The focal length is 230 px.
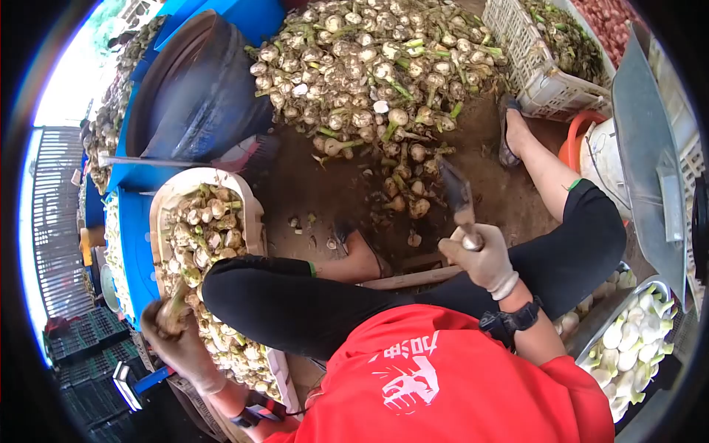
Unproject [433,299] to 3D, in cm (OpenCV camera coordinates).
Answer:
(14.7, 15.4, 46.5)

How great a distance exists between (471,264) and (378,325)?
18.1 cm

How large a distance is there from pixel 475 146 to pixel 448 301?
0.466 m

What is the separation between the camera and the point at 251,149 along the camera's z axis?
2.184 feet

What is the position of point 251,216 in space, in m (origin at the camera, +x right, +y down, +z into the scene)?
(-0.272, -0.030, 0.487)

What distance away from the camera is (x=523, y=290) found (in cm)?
25.6

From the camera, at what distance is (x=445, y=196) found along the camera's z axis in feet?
2.096

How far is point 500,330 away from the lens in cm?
27.1

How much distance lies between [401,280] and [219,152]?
67.5 cm

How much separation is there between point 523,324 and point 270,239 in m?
0.798

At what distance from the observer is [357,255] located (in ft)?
1.918

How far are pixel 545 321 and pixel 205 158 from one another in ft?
3.063

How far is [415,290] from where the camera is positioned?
512 millimetres

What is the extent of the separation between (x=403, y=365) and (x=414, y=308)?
13.3 cm

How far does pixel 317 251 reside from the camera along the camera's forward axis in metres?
0.746

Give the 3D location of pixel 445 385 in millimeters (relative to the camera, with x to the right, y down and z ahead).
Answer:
(81, 159, 180)

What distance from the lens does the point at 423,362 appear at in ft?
0.735

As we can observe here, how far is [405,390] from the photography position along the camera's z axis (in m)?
0.187
